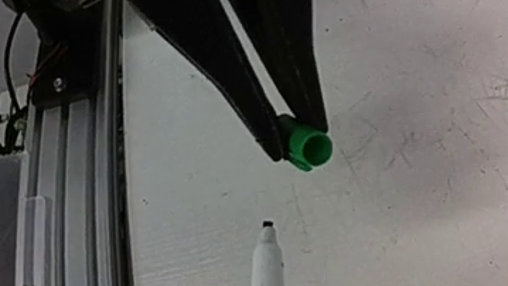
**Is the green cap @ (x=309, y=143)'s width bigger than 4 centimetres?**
no

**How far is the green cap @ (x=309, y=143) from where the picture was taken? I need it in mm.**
Its depth is about 153 millimetres.

